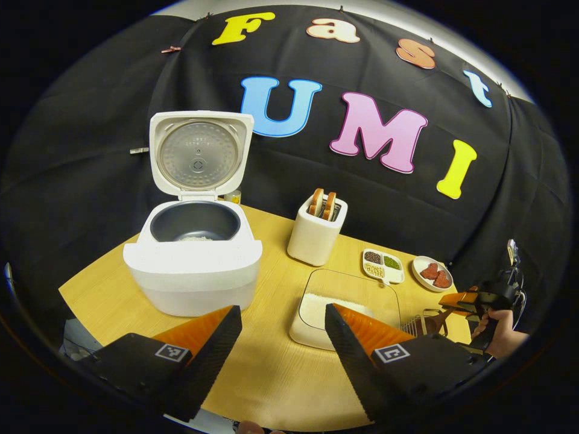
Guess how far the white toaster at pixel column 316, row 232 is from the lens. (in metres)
0.487
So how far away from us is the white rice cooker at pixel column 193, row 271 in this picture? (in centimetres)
22.3
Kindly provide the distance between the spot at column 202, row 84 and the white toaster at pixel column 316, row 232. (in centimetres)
87.1
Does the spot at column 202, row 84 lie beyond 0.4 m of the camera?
yes
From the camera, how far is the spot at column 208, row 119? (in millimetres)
344
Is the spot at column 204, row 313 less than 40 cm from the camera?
yes
